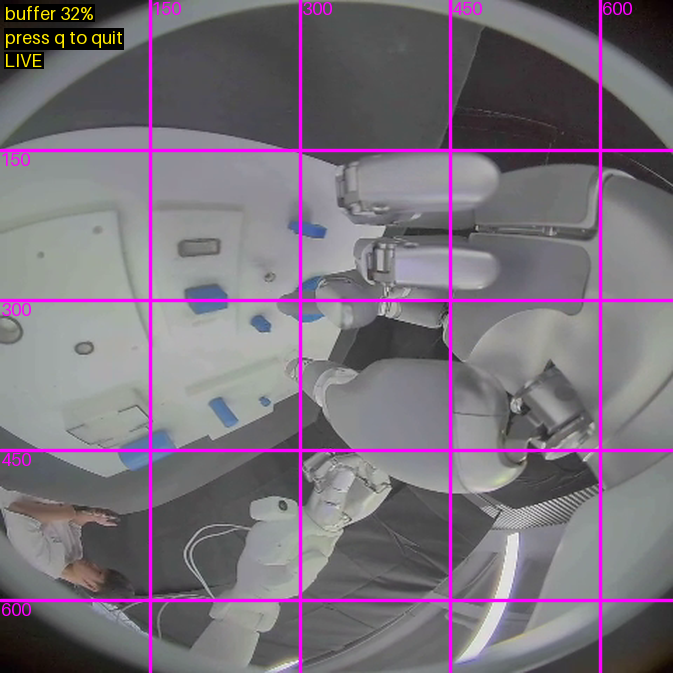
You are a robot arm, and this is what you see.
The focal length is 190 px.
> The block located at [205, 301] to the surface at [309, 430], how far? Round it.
135 centimeters
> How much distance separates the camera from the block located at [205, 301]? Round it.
12 centimeters
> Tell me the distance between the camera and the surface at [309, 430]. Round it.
126 centimeters
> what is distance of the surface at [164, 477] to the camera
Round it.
28 centimeters
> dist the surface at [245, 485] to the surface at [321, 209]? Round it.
123 centimeters
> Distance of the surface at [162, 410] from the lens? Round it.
18 centimeters
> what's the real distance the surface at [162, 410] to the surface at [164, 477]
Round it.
28 centimeters
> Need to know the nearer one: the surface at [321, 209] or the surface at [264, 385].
The surface at [321, 209]
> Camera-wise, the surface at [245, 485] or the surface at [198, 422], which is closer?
The surface at [198, 422]
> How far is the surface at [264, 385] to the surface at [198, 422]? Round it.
10 centimeters
